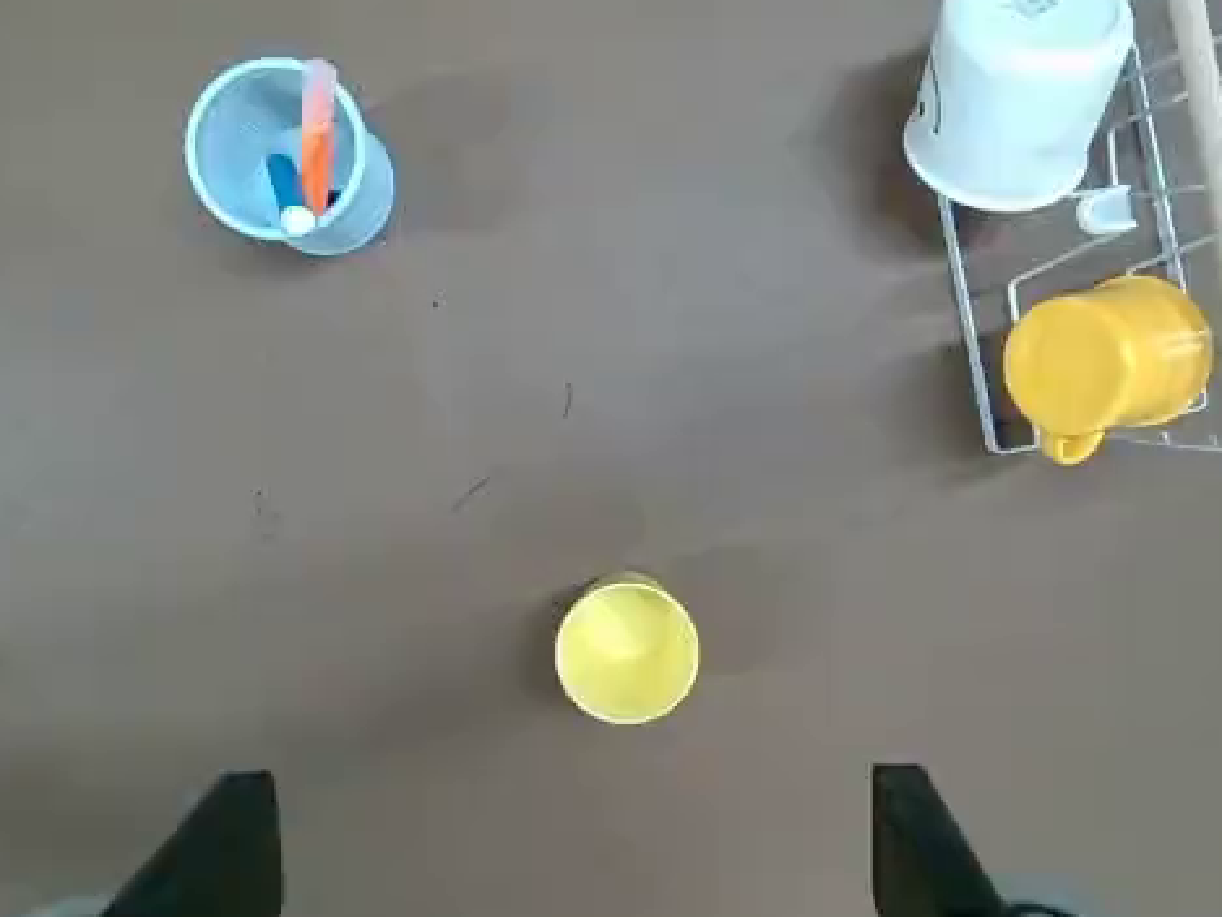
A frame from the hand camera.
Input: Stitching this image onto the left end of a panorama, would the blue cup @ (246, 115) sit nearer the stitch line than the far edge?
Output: no
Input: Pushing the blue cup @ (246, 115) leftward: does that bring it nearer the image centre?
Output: no
